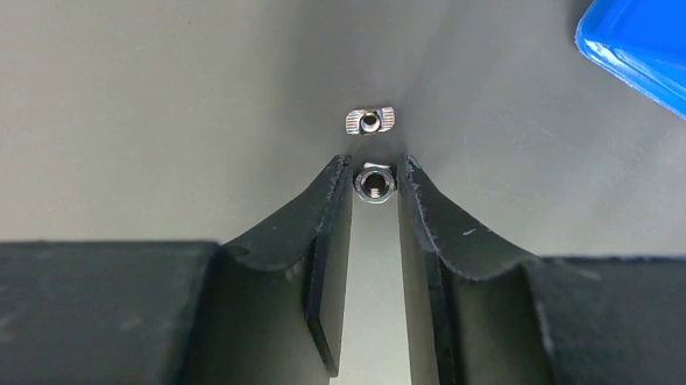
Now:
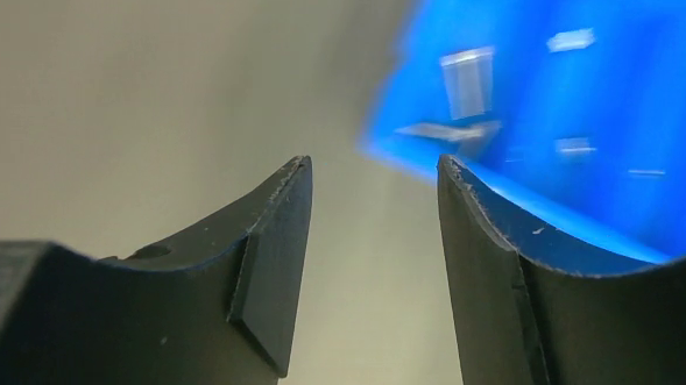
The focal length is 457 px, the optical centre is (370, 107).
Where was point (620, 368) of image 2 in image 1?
on the gripper
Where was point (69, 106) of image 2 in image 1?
out of view
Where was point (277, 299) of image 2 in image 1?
on the gripper
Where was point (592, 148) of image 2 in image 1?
out of view
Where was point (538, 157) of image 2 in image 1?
out of view
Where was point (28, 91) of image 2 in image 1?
out of view
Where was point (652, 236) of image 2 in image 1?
out of view
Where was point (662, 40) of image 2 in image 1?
out of view
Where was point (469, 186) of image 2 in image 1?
on the gripper
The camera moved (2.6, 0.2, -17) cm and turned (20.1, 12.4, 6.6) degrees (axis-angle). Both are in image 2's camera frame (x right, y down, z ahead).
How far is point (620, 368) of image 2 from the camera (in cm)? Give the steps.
In image 1: it moves with the camera, so can't triangulate
Depth by eye ≈ 4.4 cm
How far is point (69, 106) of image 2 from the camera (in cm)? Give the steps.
In image 1: out of view, so can't triangulate
Depth by eye ≈ 28.1 cm
